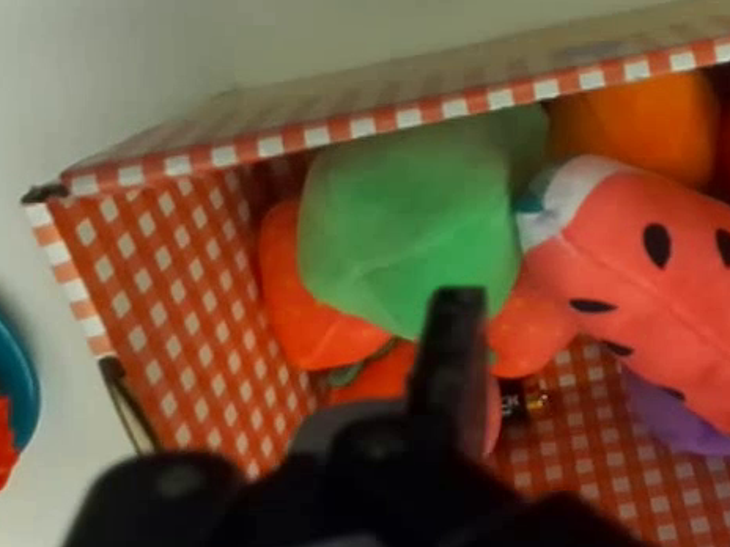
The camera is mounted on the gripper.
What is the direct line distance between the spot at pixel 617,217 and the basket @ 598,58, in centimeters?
They're about 3.9 centimeters apart.
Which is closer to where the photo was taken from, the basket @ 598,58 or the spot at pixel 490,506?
That's the spot at pixel 490,506.
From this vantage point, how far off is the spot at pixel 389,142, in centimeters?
I'd say 28.5 centimeters.
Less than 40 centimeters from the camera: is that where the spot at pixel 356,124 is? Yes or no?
Yes.
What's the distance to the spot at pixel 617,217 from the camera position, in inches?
Roughly 10.7 inches.
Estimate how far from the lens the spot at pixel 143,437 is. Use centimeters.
Approximately 31.0 centimeters.
